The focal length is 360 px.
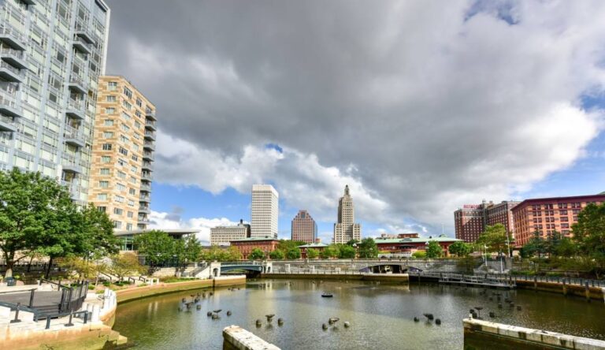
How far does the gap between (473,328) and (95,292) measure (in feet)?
159

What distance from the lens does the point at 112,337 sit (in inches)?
1216

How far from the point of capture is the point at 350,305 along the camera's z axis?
62.3m

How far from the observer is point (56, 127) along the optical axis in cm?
7912

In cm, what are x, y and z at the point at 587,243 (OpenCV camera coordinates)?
(5991, 1450, 7538)

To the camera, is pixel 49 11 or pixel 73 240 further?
pixel 49 11

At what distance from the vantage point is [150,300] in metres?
62.5

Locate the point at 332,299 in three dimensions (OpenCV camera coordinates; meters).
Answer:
(5.96, 24.52, 70.38)

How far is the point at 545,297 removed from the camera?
66.6 meters

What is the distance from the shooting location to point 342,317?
165 feet

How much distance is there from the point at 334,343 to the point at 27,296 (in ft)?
103

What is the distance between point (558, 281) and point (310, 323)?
56948 mm

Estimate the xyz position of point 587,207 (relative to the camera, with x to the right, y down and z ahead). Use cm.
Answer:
(6309, 724, 7938)

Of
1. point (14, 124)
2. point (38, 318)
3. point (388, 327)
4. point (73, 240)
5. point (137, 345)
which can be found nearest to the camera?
point (38, 318)

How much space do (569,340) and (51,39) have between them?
329 ft

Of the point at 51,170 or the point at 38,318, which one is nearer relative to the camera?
the point at 38,318

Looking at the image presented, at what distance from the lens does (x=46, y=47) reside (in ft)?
252

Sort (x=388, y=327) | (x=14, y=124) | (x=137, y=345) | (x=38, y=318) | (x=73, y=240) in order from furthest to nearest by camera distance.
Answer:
(x=14, y=124) → (x=73, y=240) → (x=388, y=327) → (x=137, y=345) → (x=38, y=318)

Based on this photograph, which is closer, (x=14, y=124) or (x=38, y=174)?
(x=38, y=174)

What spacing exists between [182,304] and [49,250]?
69.8 ft

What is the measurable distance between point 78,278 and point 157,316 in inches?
767

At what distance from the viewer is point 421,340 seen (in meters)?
35.9

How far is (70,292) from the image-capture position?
98.4 ft
